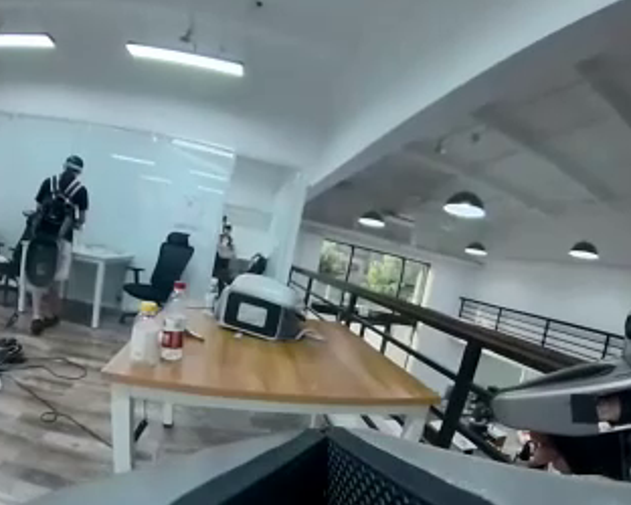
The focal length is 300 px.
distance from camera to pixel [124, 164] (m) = 3.70
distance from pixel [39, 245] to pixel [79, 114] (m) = 2.21
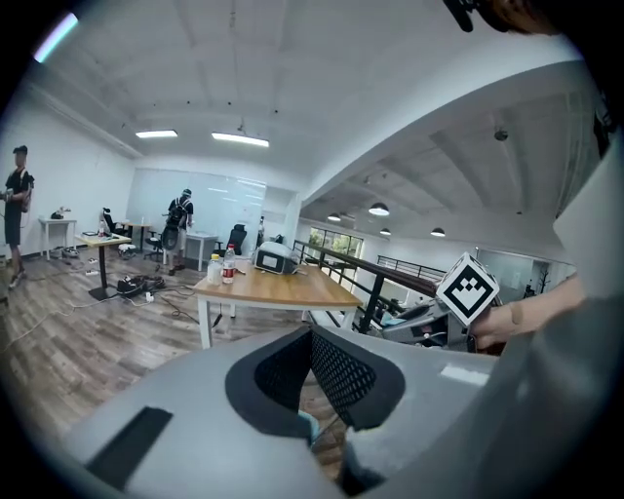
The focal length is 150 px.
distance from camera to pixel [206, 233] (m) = 3.41
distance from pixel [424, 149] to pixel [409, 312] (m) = 3.84
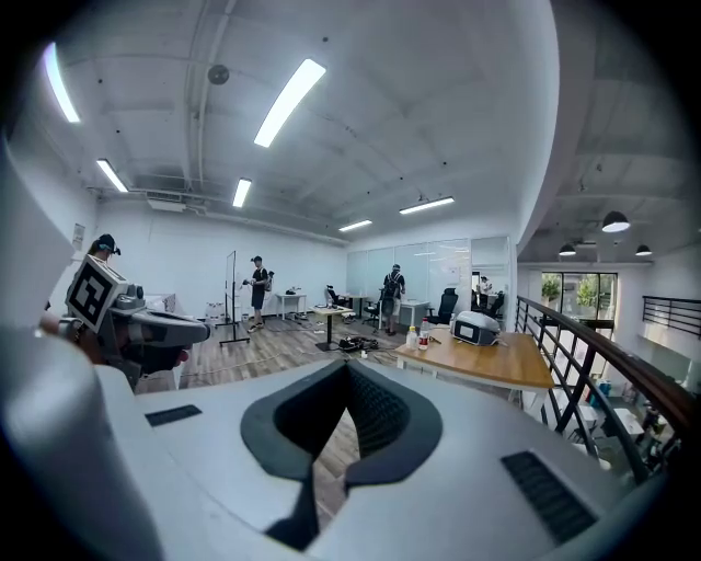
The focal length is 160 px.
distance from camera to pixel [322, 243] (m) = 6.12
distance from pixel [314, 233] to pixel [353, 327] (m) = 3.31
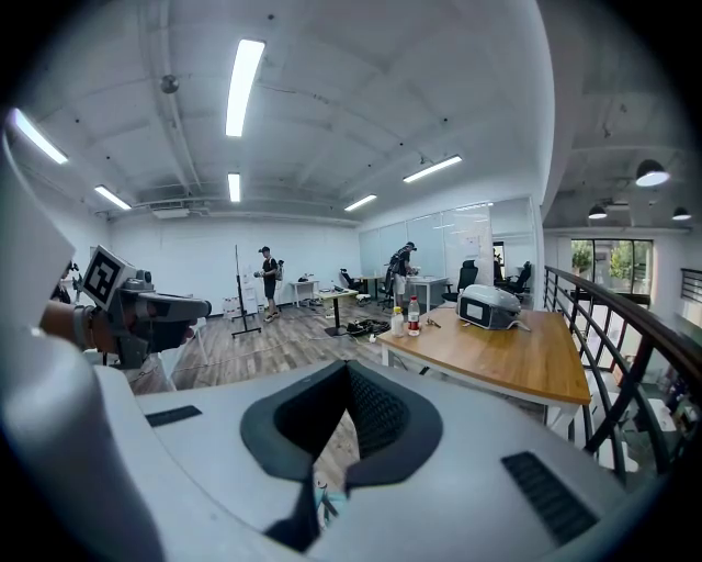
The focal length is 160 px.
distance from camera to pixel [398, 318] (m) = 0.91
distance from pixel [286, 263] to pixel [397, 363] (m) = 4.39
